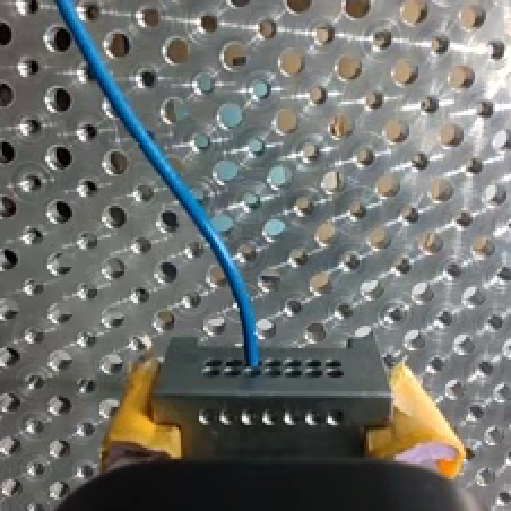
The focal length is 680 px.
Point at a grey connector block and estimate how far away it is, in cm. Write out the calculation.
Pixel: (295, 408)
Endpoints: (154, 397), (392, 397)
Size in pixels = 392 - 154 = 238 px
Physical size ~ 4.5 cm
Depth = focal length * physical size / size in pixels = 680 * 4.5 / 238 = 12.9 cm
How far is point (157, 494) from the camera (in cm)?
8.8
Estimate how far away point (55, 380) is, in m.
0.275
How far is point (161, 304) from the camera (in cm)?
26.6
